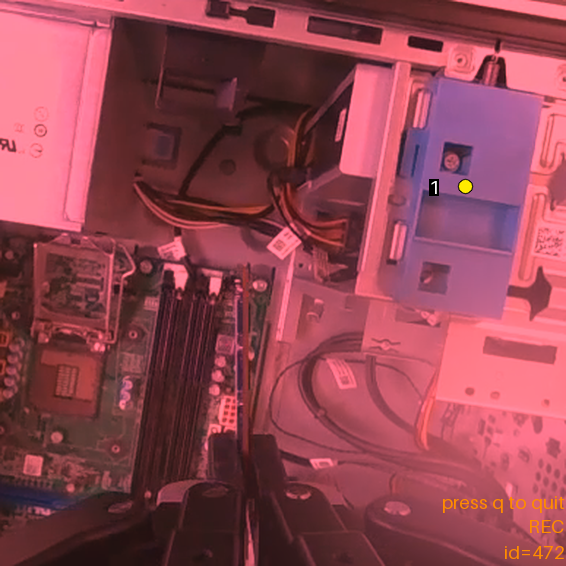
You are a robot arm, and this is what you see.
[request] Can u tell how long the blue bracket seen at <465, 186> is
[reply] around 8.2 cm
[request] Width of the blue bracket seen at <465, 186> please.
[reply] around 4.6 cm
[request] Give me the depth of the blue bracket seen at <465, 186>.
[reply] around 20.6 cm
